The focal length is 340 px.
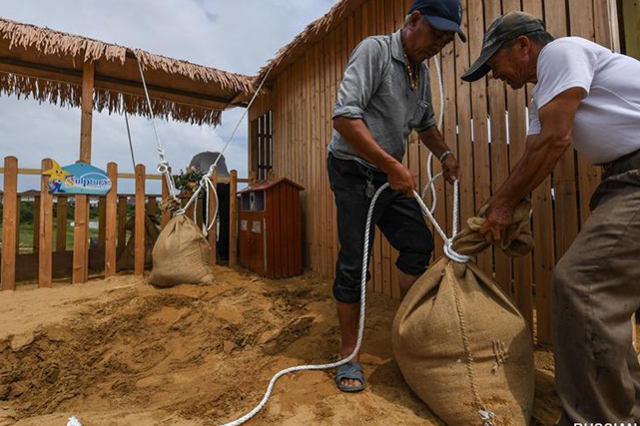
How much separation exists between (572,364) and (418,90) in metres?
1.41

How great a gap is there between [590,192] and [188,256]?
3354 millimetres

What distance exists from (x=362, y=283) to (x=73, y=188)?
3.83 m

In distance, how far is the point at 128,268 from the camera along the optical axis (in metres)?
4.71

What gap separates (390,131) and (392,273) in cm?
166

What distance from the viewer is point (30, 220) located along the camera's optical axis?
751cm

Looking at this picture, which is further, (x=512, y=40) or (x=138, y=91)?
(x=138, y=91)

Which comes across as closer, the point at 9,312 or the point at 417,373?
the point at 417,373

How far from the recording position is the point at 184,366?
2053 mm

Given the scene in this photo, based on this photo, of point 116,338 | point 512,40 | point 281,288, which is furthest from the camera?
point 281,288

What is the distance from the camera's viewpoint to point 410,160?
286 cm

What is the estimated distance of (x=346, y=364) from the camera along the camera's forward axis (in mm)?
1698

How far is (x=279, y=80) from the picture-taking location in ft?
17.1

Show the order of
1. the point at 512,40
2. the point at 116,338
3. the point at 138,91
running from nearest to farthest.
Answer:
the point at 512,40
the point at 116,338
the point at 138,91

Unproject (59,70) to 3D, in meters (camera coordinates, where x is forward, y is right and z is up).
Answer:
(4.44, -3.31, 1.84)

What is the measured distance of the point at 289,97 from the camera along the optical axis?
492 centimetres

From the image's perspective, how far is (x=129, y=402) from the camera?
1.70 m

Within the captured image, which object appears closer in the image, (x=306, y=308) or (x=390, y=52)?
(x=390, y=52)

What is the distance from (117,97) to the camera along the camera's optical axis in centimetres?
507

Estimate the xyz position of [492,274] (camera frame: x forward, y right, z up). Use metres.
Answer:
(2.32, 1.20, -0.42)

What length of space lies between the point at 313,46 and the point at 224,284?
10.3 ft

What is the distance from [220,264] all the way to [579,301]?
4.45 m

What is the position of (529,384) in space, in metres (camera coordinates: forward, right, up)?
(1.30, 0.80, -0.65)
